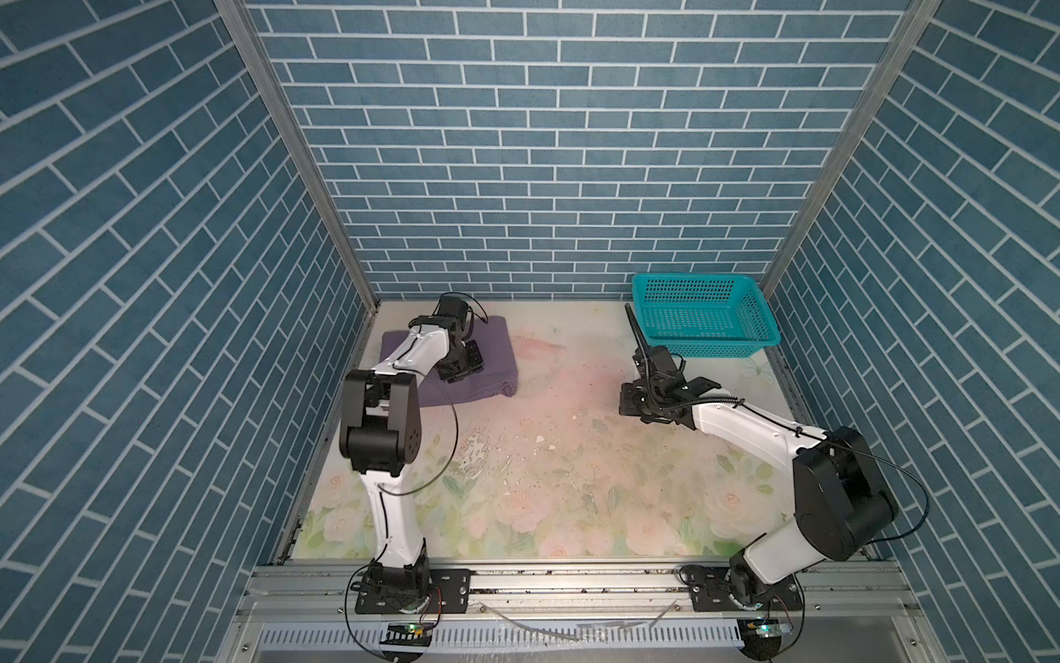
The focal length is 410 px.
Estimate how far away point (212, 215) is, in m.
0.68
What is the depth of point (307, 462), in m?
0.95
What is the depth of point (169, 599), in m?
0.60
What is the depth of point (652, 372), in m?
0.71
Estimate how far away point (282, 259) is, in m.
0.85
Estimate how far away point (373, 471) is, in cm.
56.7
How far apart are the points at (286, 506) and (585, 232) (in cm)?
94.3
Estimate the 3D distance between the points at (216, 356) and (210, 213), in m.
0.24
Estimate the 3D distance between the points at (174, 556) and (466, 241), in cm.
84.2
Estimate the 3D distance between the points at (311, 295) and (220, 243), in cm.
27.6
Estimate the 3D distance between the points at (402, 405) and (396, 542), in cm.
23.6
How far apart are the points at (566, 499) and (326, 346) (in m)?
0.70
